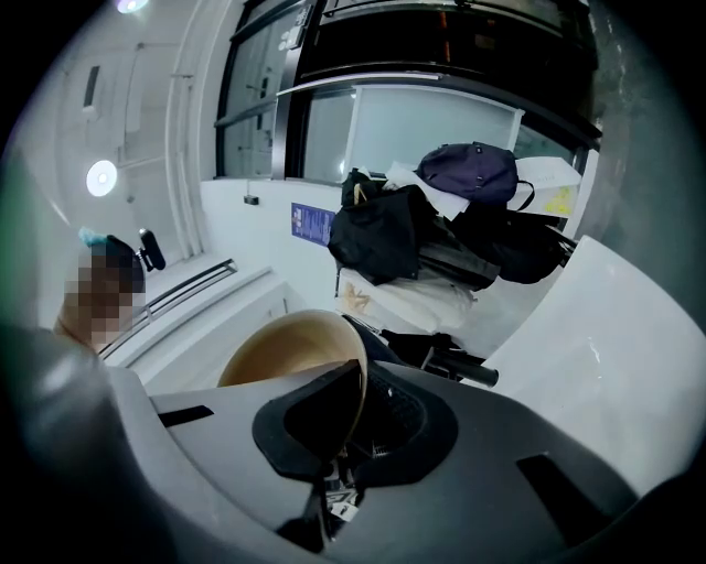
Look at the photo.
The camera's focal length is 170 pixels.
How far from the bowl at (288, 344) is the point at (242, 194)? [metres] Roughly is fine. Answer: About 2.04 m.
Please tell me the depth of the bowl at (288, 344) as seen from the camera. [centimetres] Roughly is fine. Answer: About 15 cm.
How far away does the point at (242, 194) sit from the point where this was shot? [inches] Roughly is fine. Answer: About 57 in.
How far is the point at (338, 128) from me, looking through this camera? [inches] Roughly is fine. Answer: About 46 in.
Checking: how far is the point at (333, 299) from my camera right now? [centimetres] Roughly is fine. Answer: About 153 cm.
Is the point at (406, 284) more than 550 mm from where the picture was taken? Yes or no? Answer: Yes.
